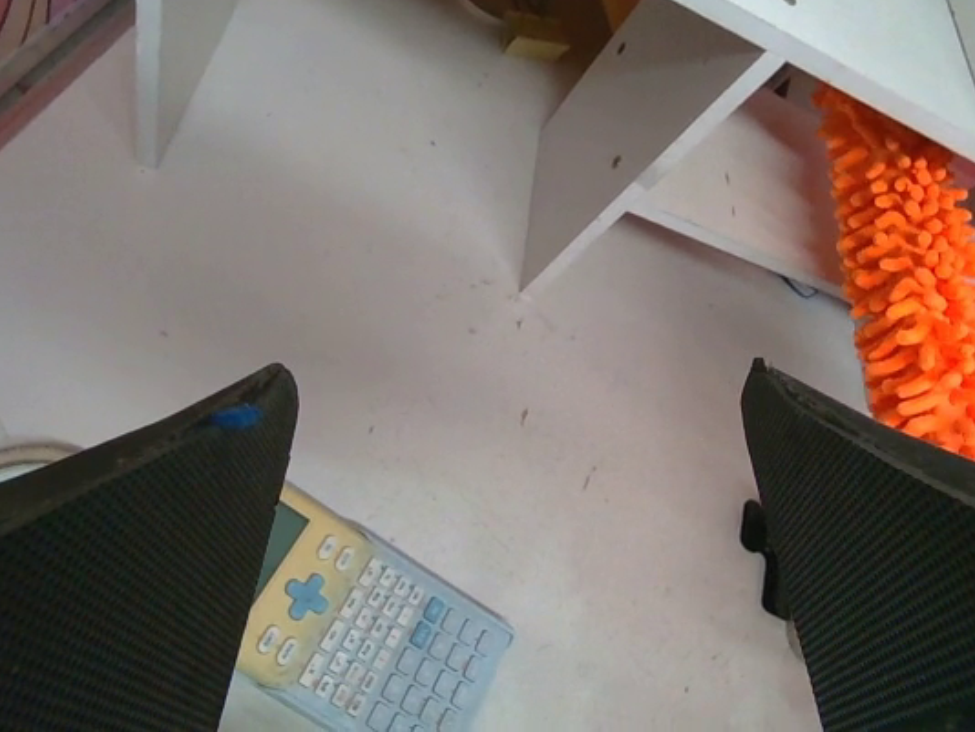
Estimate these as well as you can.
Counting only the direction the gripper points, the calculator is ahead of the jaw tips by 8 millimetres.
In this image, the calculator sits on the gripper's left.
